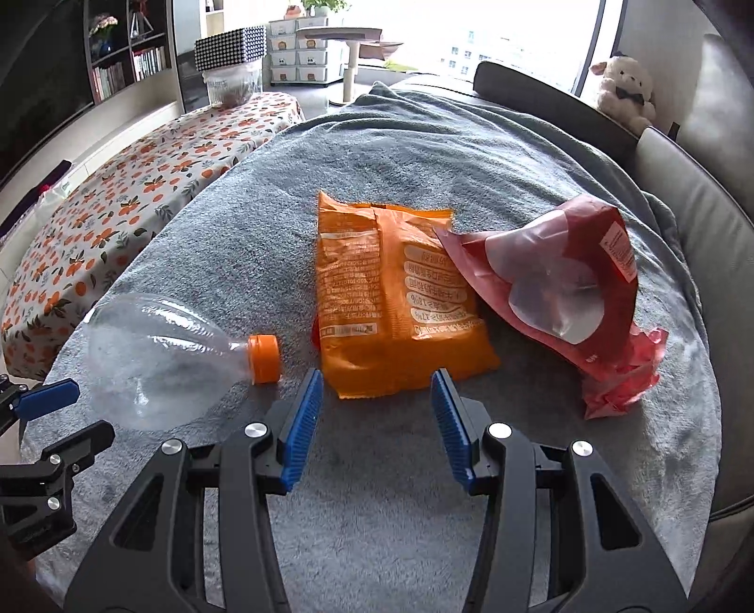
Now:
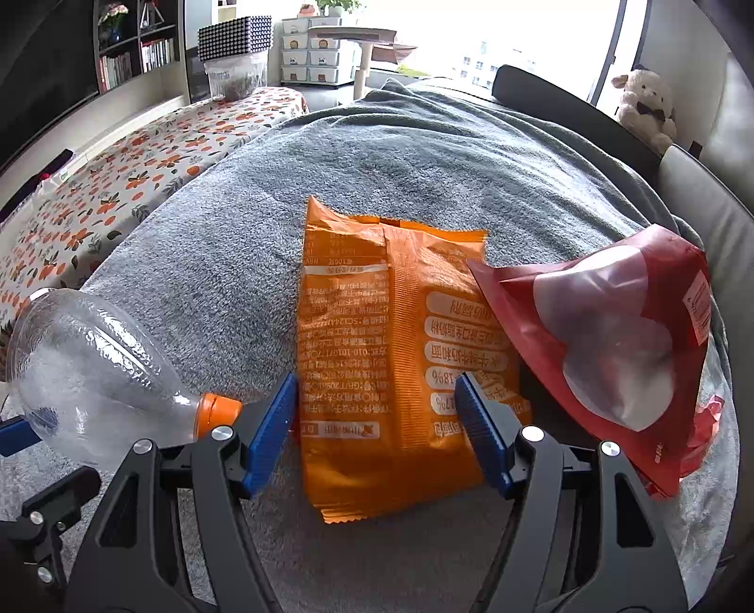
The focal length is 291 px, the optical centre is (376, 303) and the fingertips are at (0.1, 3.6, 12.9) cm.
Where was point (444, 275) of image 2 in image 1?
[417, 236]
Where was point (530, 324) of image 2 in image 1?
[483, 271]
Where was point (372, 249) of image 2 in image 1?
[366, 221]
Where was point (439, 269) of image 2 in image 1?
[414, 233]
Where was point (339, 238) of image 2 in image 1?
[343, 215]
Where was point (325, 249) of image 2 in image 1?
[334, 222]
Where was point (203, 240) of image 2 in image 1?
[236, 227]
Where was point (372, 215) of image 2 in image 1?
[365, 202]
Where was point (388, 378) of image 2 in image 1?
[381, 296]
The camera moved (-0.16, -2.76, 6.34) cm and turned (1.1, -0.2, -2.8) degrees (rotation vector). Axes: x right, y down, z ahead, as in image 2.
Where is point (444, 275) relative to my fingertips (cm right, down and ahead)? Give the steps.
Match in image 1: (417, 236)
Lens distortion: small
Without the rotation = (417, 236) rotated by (-1.1, 0.2, 2.8) degrees = (421, 244)
Parallax in y = 244 - 275 = -31 px
Pixels from centre = 244 - 303 = -59 px
Depth = (focal length * move down - pixels from centre * move ahead) / parallax = (291 * (-2.76) - (-59) * 6.34) / (-31) = (-803.16 - (-374.06)) / (-31) = -429.1 / (-31) = 13.8 cm
Right of the camera = (x - centre x) * depth / focal length = (444 - 376) * 13.8 / 291 = 3.2 cm
Down from the camera = (y - centre y) * depth / focal length = (275 - 303) * 13.8 / 291 = -1.3 cm
Offset = (right, down, depth) - fingertips = (3.2, -1.3, 13.8) - (0.1, 3.6, 12.9) = (3.1, -4.9, 0.9) cm
Would closing now pinch that exact spot? no
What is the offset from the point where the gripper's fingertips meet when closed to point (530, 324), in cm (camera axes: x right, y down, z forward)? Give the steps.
Match in image 1: (483, 271)
Lens distortion: too large to triangulate
Depth by eye ~ 13.9 cm
Right of the camera ~ 8.2 cm
Down from the camera ~ 1.1 cm
Offset = (right, down, depth) - fingertips = (8.2, 1.1, 13.9) - (0.1, 3.6, 12.9) = (8.1, -2.5, 1.0) cm
Would closing now pinch that exact spot? no
